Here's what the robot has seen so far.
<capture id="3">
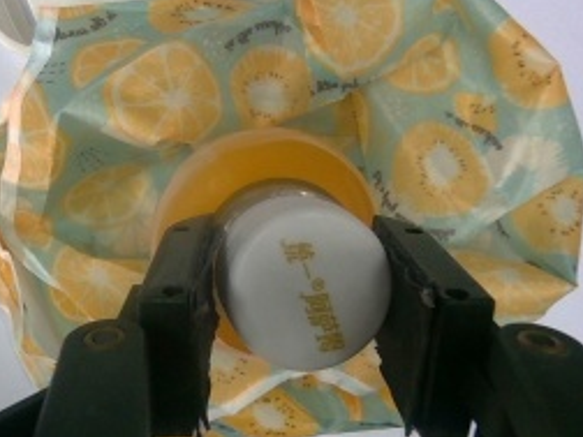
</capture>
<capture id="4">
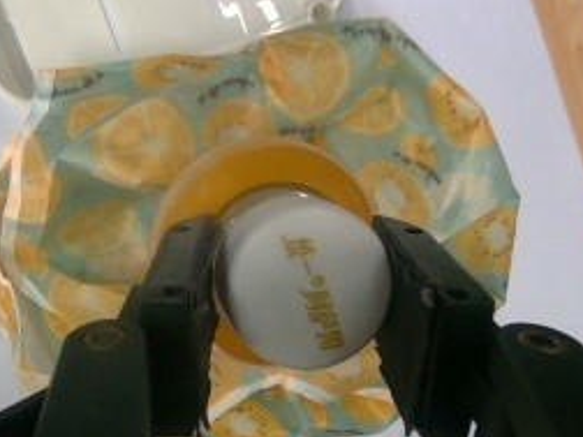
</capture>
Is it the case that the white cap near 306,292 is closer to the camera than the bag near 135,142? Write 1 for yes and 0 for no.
1

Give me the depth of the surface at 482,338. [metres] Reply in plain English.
The distance from the camera to the surface at 482,338 comes out to 0.079 m.

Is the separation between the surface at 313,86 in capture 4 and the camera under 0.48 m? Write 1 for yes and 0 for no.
1

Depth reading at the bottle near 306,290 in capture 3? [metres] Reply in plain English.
The estimated depth of the bottle near 306,290 in capture 3 from the camera is 0.090 m.

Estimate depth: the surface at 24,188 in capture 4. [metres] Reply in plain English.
The depth of the surface at 24,188 in capture 4 is 0.234 m.

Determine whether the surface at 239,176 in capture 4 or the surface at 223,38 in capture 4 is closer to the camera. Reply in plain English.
Of the surface at 239,176 in capture 4 and the surface at 223,38 in capture 4, the shallower in depth is the surface at 239,176 in capture 4.

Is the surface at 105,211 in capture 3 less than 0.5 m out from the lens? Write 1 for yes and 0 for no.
1

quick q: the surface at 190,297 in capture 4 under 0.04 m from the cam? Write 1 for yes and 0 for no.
0

